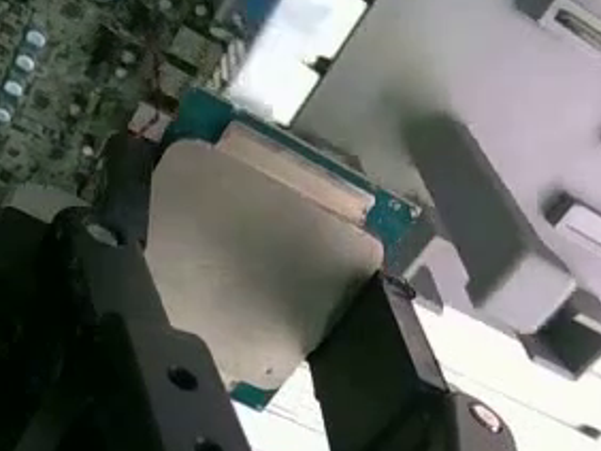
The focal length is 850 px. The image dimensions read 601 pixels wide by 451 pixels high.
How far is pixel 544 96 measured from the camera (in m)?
0.436

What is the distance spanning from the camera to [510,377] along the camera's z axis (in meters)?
0.528

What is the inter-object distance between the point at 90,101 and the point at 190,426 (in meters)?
0.340

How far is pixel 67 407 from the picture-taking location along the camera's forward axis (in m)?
0.089

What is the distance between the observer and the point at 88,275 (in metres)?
0.097

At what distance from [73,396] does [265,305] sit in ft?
0.209

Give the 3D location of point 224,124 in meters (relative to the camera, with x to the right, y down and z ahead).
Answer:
(-0.013, -0.016, 0.137)

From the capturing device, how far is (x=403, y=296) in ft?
0.488

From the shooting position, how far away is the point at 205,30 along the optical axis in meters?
0.378

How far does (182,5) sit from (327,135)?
101 mm

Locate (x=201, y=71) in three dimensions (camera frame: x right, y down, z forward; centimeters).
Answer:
(-4.4, -6.8, 37.5)

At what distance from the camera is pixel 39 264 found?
0.349 ft

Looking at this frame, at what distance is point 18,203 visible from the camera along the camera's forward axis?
11.7cm

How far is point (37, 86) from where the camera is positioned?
390 mm

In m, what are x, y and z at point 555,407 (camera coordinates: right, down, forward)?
(0.158, 0.115, 0.544)

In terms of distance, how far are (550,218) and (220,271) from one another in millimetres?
350

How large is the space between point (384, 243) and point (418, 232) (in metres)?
0.290

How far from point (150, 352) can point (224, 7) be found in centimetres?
20.9
